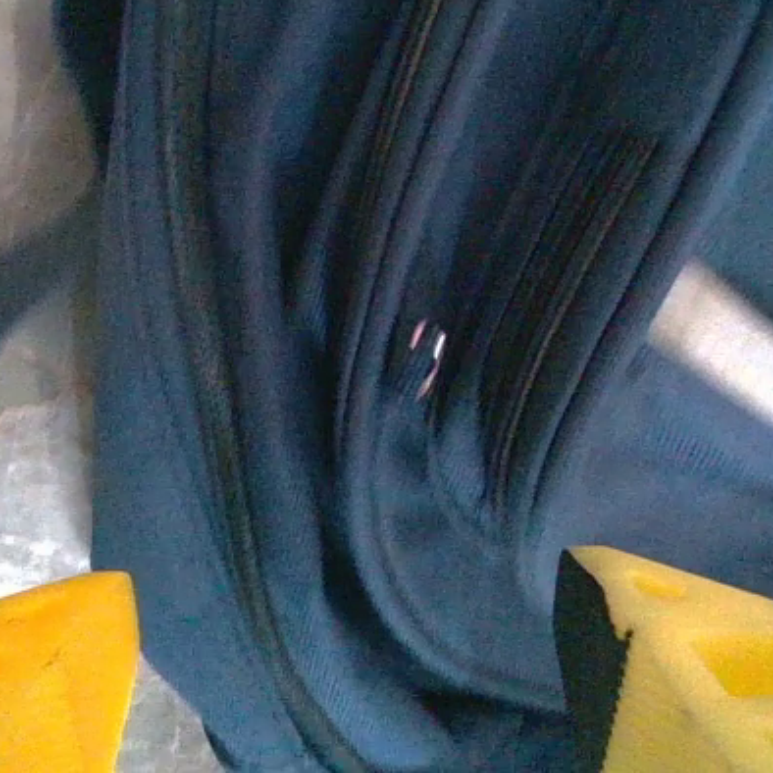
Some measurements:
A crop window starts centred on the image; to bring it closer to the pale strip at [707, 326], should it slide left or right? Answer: right
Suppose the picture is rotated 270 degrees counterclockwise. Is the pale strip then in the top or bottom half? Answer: bottom
